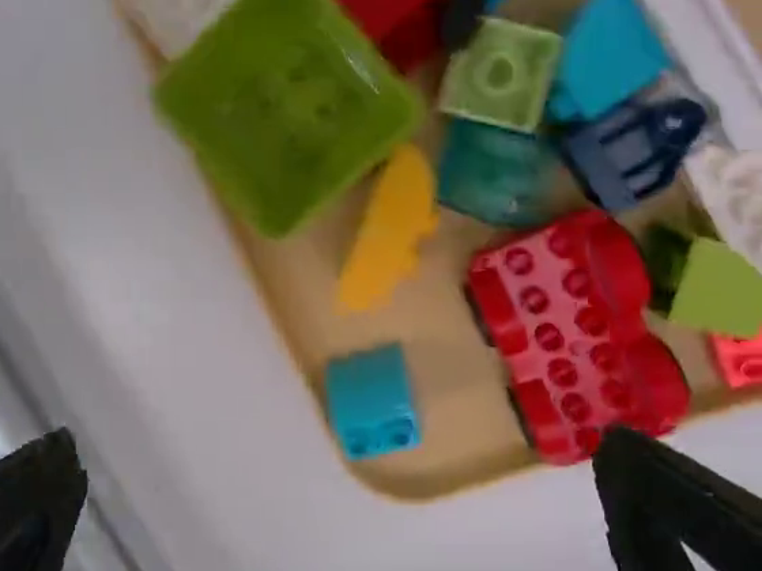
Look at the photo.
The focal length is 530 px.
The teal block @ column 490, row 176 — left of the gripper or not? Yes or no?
No
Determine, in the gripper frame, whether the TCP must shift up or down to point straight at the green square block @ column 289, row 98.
up
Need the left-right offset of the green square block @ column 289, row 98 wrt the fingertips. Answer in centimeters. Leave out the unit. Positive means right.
-1.8
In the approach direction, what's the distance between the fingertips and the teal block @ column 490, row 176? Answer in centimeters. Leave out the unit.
11.3
